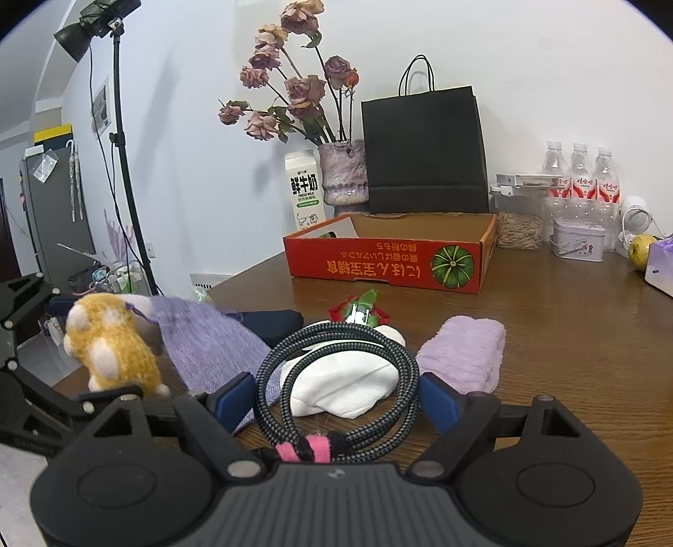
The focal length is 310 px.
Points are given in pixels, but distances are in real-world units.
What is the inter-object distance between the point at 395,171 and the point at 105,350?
0.61 metres

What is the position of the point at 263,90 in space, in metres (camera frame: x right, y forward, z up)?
(-0.233, 0.785, 0.659)

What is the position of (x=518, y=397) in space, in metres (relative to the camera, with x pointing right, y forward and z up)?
(0.143, 0.211, -0.075)

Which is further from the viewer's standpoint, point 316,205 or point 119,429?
point 316,205

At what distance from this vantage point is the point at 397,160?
59.8 cm

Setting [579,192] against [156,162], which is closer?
[579,192]

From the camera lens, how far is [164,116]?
103.4 centimetres

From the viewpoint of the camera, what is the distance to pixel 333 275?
1.649 feet

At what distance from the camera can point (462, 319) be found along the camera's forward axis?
253 millimetres

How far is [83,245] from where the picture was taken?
1933 mm

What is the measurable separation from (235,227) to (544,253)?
979mm

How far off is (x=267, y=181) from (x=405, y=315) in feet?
2.46

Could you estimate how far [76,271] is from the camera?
1.86 meters

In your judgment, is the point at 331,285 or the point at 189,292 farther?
the point at 189,292

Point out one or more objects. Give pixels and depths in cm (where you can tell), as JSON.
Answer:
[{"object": "studio lamp", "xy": [97, 18]}, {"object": "fridge", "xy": [50, 210]}, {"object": "wooden bench", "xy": [567, 319], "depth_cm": 29.4}, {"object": "vase", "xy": [343, 172], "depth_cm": 65.3}]

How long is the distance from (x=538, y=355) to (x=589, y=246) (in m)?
0.37

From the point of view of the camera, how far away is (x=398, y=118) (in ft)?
1.83

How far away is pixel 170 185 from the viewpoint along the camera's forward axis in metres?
1.18
